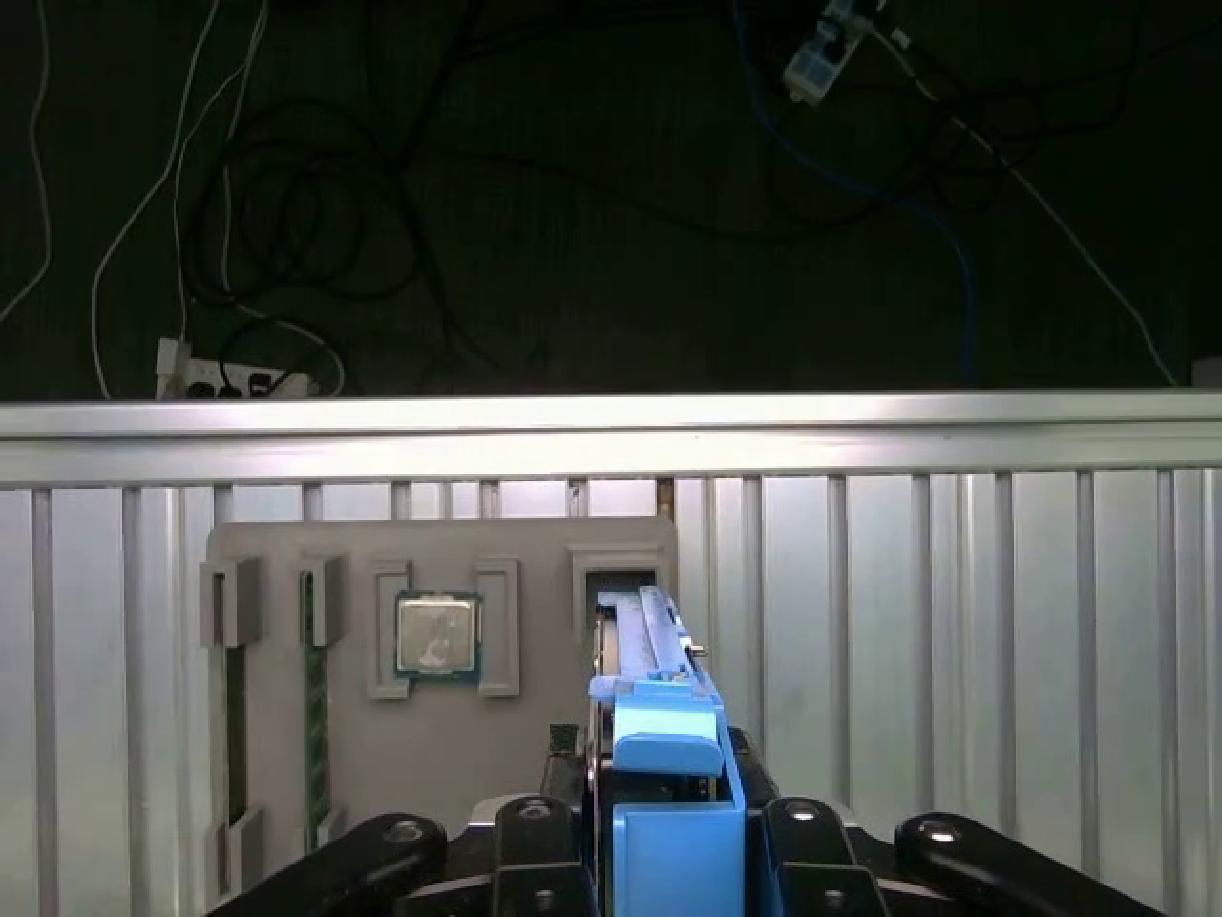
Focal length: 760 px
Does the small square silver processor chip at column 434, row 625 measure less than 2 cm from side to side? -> No.
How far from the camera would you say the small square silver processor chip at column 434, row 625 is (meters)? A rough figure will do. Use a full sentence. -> Seen from the camera, the small square silver processor chip at column 434, row 625 lies at a depth of 0.32 m.
